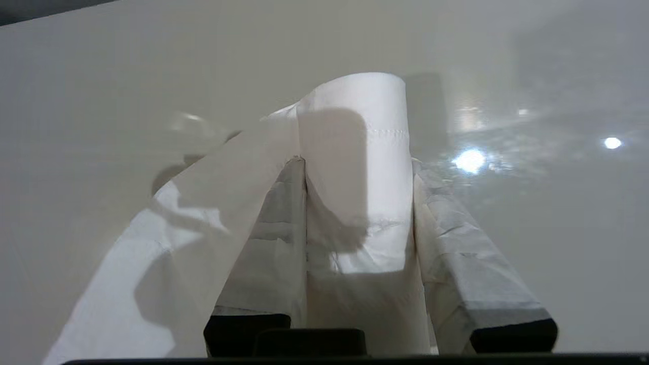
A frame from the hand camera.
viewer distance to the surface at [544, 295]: 0.147 meters
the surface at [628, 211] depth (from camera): 0.141 meters
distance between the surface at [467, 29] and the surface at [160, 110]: 0.153 meters
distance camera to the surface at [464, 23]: 0.147 meters
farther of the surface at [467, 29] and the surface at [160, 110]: the surface at [160, 110]
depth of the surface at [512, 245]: 0.148 meters
